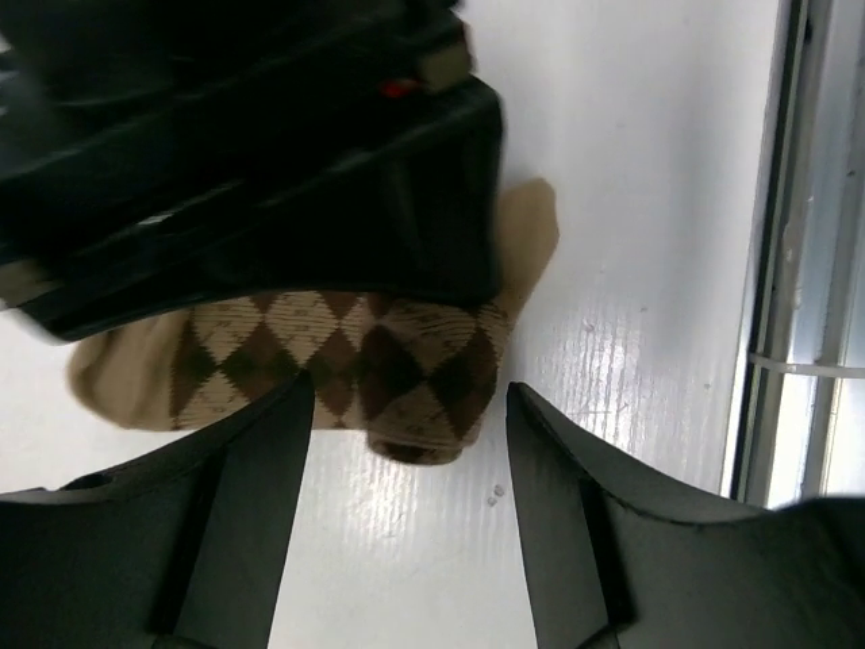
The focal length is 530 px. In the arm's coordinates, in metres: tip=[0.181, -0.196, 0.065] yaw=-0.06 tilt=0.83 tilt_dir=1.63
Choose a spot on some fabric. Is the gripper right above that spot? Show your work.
Fabric: at (403, 371)
Where the gripper would land: (416, 384)
Error right in the picture: about -0.004 m
Error up in the picture: about 0.004 m
Picture right, in the arm's axes = (cos(yaw), sin(yaw)) = (cos(-0.06), sin(-0.06)) = (0.998, -0.060)
Picture up, in the arm's axes = (-sin(yaw), cos(yaw)) = (0.060, 0.998)
Move = error right * picture right + error up * picture up = -0.004 * (0.998, -0.060) + 0.004 * (0.060, 0.998) = (-0.004, 0.004) m
Target = tip + move = (0.181, -0.196) + (-0.004, 0.004) = (0.177, -0.192) m
Length of the move = sqrt((-0.004)^2 + 0.004^2) = 0.006 m
Lined up (within 0.02 m)? 0.006 < 0.02, so yes
